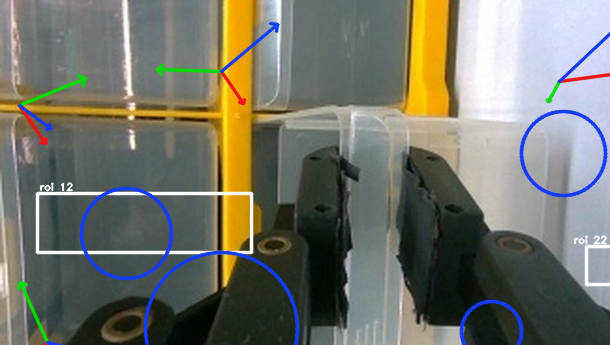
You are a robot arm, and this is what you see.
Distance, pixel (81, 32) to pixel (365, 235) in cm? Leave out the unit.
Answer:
13.7
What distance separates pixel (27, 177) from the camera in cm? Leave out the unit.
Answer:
15.3
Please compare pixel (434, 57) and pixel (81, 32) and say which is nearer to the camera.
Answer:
pixel (81, 32)
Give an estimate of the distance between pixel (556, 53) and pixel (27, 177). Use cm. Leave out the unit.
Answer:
20.5
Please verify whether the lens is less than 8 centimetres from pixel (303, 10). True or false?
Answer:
false
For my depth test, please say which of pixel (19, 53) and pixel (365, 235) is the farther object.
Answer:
pixel (19, 53)
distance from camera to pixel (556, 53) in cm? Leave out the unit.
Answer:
15.4
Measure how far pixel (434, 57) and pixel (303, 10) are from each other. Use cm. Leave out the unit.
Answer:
7.0
